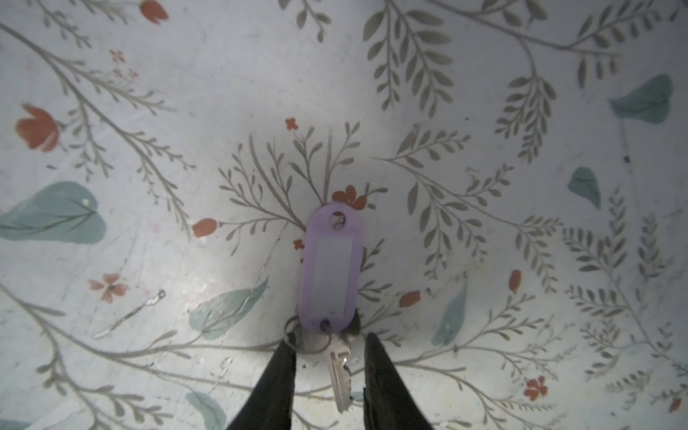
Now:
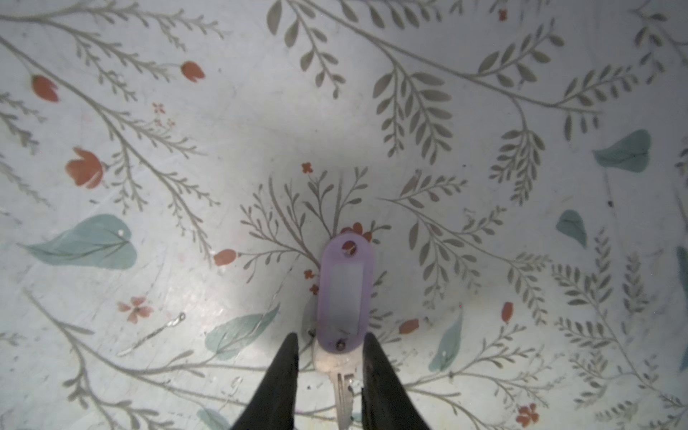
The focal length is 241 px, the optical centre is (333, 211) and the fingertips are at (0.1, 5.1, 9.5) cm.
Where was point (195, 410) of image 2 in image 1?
[183, 393]
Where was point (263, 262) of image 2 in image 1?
[248, 232]
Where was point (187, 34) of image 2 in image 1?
out of view
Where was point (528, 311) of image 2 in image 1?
[537, 279]
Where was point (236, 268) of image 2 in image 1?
[218, 239]
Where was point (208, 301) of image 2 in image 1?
[189, 276]
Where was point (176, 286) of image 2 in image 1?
[152, 261]
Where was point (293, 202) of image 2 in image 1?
[277, 164]
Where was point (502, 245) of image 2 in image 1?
[509, 207]
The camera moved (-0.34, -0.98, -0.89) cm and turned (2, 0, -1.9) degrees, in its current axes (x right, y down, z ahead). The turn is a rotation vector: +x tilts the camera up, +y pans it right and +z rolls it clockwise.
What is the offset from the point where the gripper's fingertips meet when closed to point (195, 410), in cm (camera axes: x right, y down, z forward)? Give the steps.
Same point in image 1: (183, 393)
Lens distortion: small
Without the rotation = (183, 393) rotated by (-2, 0, 1.9) degrees = (173, 401)
Disparity in x = 173 - 195 = -22 px
Pixels from centre = 173 - 333 = -160 px
Depth = (focal length * move right - pixels from centre * move ahead) / disparity = (241 * (-0.34) - (-160) * (-0.89)) / (-22) = (-81.94 - 142.4) / (-22) = -224.34 / (-22) = 10.2 cm
Right of the camera ~ -5.8 cm
Down from the camera ~ 7.9 cm
From the fingertips = (right, down, depth) - fingertips = (-5.8, 7.9, 10.2) - (0.1, 5.1, 9.5) = (-5.9, 2.8, 0.7) cm
Is that point where the fingertips would close? no
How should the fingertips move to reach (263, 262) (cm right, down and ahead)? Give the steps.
Same point in image 1: (248, 232)
Lens distortion: small
Without the rotation = (248, 232) rotated by (-2, 0, 1.9) degrees = (247, 238)
Disparity in y = 238 - 262 = -24 px
Pixels from centre = 238 - 211 = 27 px
Depth = (focal length * move down - pixels from centre * move ahead) / disparity = (241 * (-0.98) - 27 * (-0.89)) / (-24) = (-236.18 - (-24.03)) / (-24) = -212.15 / (-24) = 8.8 cm
Right of the camera = (x - centre x) * depth / focal length = (263 - 333) * 8.8 / 241 = -2.6 cm
Down from the camera = (y - centre y) * depth / focal length = (262 - 211) * 8.8 / 241 = 1.9 cm
From the fingertips = (right, down, depth) - fingertips = (-2.6, 1.9, 8.8) - (0.1, 5.1, 9.5) = (-2.7, -3.2, -0.7) cm
Is that point where the fingertips would close? no
